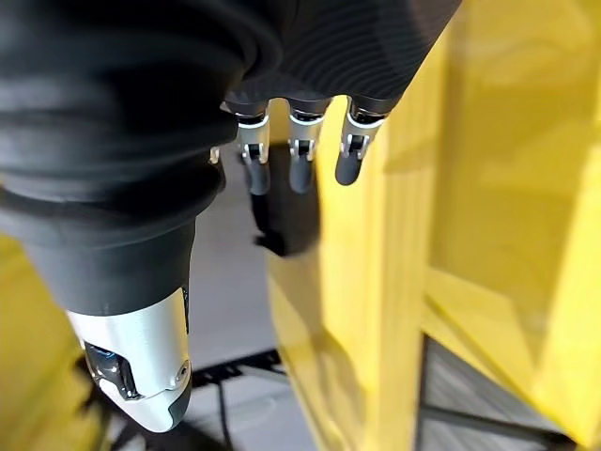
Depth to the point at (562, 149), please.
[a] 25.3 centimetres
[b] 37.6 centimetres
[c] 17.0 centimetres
[b]
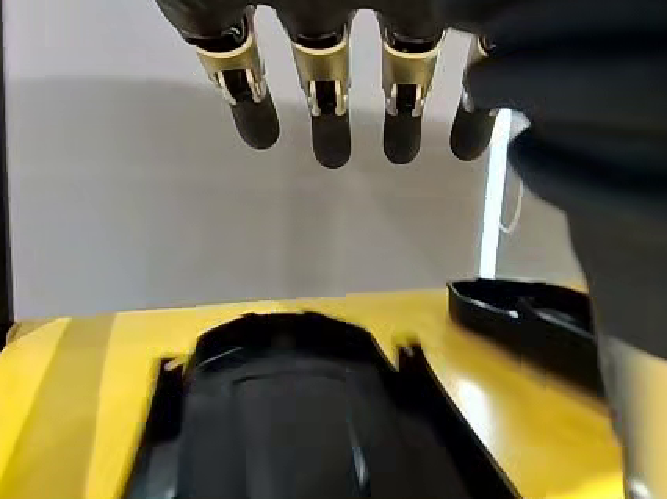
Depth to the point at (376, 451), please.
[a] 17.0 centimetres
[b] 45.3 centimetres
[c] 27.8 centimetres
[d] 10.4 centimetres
[a]
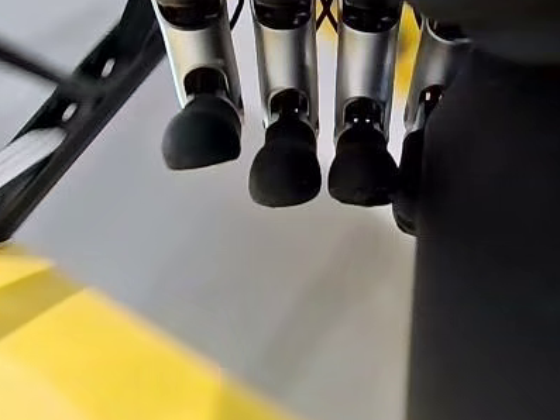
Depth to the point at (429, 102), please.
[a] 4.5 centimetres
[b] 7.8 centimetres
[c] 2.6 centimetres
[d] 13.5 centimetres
[d]
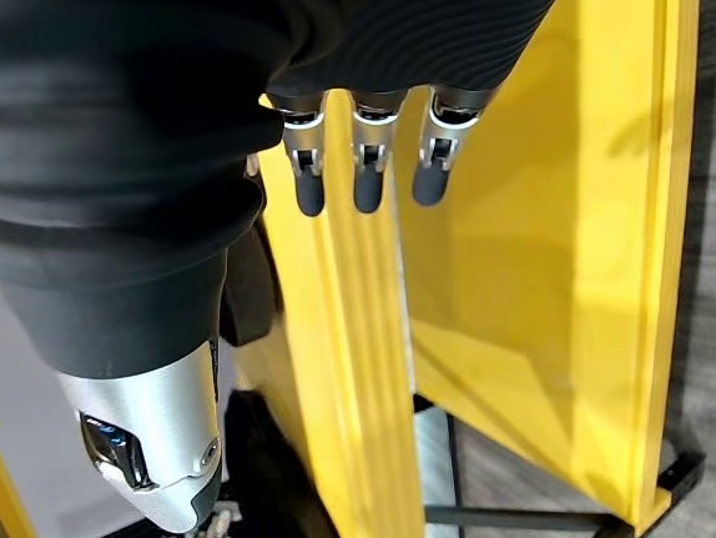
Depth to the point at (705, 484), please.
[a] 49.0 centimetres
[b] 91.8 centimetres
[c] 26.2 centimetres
[a]
